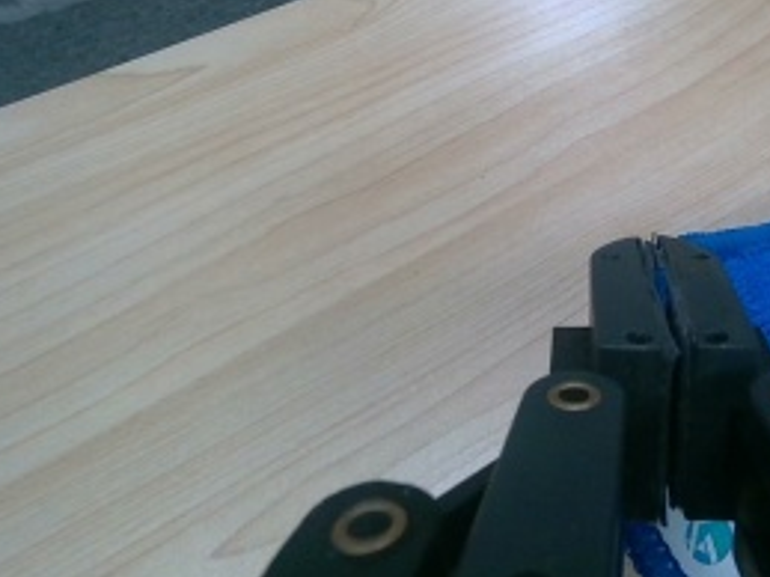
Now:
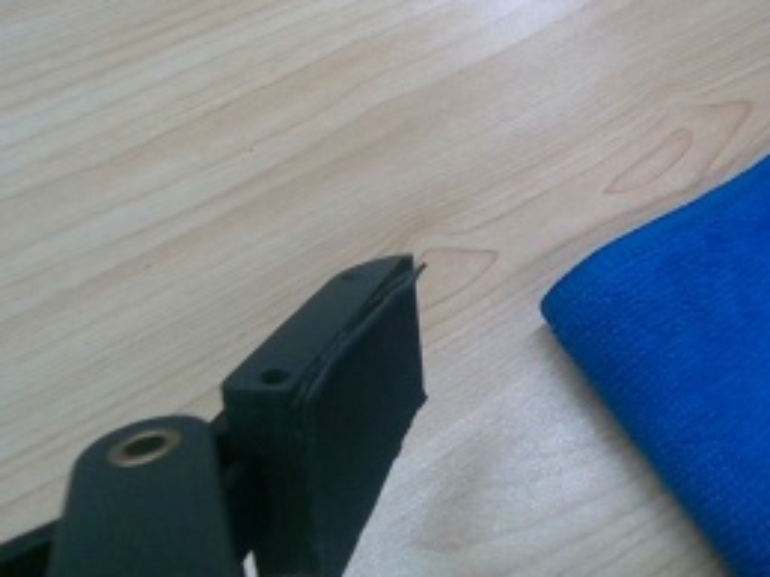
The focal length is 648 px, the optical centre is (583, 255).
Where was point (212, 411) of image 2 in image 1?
[487, 390]
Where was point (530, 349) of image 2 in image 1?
hidden
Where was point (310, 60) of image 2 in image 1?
[519, 101]
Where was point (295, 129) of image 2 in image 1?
[516, 159]
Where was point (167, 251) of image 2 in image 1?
[431, 260]
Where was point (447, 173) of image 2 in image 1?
[646, 198]
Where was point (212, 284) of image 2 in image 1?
[470, 287]
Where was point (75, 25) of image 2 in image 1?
[325, 70]
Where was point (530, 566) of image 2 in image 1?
hidden
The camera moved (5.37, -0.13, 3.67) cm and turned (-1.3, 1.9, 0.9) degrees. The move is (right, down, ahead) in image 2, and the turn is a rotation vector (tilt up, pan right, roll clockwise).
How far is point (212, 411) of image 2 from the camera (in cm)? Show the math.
Match in image 1: (487, 390)
Lens distortion: small
Without the rotation = (487, 390) rotated by (1.3, -1.9, -0.9) degrees = (467, 377)
Disparity in x = 467 - 212 = 255 px
Pixels from centre = 467 - 583 = -116 px
Depth = (focal length * move right - pixels from centre * move ahead) / disparity = (648 * 5.37 - (-116) * 3.67) / 255 = (3479.76 - (-425.72)) / 255 = 3905.48 / 255 = 15.3 cm
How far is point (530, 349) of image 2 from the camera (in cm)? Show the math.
Match in image 1: hidden, so can't triangulate
Depth by eye: about 16.5 cm
